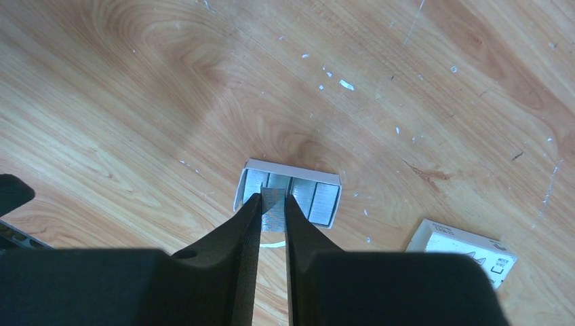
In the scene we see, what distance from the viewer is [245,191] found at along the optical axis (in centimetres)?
17.0

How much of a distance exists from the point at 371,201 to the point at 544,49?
4.52 inches

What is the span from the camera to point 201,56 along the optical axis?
15.2cm

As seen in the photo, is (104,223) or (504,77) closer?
(504,77)

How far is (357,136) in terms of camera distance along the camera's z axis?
0.164 metres

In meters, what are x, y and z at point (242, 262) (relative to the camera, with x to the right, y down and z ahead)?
(-0.011, 0.027, 0.078)

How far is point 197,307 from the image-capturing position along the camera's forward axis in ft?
0.167

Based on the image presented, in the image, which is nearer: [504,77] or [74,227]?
[504,77]

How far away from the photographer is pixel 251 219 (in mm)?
106

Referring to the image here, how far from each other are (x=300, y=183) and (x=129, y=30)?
0.121 metres

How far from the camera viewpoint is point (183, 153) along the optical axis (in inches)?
6.82

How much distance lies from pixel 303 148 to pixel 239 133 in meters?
0.038

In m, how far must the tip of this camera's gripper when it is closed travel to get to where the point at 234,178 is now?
0.039

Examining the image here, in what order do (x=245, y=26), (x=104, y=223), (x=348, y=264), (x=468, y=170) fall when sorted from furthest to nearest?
(x=104, y=223)
(x=468, y=170)
(x=245, y=26)
(x=348, y=264)

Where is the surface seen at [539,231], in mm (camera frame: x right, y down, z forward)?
(159, 44, 181)

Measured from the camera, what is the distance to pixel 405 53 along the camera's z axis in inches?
5.75

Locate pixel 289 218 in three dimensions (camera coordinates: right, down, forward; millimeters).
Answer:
(2, 21, 108)

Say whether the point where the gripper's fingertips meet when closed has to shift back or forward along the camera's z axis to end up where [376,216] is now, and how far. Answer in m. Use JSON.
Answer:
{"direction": "forward", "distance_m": 0.034}

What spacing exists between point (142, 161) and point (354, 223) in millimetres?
136

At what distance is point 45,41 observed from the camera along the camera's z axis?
0.501 feet

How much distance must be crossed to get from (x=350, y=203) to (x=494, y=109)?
0.305ft

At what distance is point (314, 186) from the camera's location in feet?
0.543

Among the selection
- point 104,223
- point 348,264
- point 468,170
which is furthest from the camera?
point 104,223

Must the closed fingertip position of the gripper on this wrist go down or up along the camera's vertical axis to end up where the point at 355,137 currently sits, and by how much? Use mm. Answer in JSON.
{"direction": "up", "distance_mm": 33}

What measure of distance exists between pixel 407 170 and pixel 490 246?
0.069m

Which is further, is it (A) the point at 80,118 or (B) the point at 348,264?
(A) the point at 80,118

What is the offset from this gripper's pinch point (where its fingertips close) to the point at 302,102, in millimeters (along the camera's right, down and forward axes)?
(15, -51, 9)
